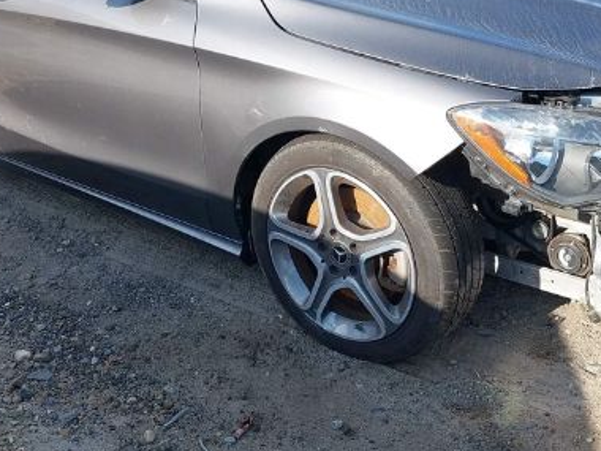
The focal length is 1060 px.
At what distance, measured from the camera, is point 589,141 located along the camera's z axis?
9.51ft

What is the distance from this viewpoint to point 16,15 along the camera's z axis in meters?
4.02

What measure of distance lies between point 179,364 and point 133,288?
0.57 m

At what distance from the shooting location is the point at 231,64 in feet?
11.2

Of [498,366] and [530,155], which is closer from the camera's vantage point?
[530,155]

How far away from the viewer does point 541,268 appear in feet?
10.6

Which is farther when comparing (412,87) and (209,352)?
(209,352)

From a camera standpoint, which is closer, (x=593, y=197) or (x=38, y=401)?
(x=593, y=197)

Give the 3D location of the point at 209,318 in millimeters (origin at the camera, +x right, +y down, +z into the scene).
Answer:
(-327, 333, 3845)

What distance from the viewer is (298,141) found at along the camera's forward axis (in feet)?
11.1

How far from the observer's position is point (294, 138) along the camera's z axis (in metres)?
3.40

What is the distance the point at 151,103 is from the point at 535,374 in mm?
1581

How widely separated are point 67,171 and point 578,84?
2120 millimetres

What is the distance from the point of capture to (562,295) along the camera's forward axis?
10.5 ft

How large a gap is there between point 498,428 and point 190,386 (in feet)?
3.23

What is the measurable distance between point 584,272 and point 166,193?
1507 millimetres

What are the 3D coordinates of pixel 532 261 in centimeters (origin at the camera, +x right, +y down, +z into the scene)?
(72, 11, 332)

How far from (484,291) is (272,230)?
0.85 metres

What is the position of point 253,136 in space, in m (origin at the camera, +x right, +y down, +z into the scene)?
(-0.15, -0.29, 3.43)

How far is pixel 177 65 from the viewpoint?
140 inches

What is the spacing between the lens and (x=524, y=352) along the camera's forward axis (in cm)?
354
